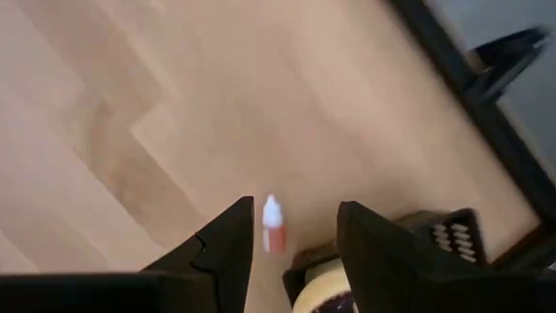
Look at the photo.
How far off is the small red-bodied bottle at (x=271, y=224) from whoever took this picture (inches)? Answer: 10.6 in
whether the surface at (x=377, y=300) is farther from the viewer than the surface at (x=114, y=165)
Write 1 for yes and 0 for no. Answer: 0
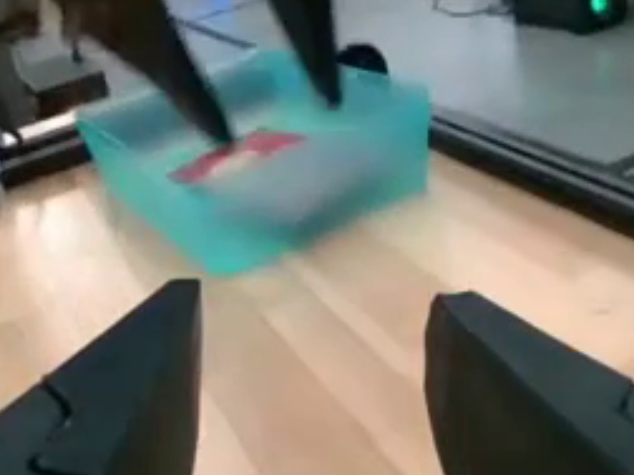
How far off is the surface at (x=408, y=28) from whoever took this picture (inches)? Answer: 162.3 in
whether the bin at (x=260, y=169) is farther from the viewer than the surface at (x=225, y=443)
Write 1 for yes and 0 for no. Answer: 1
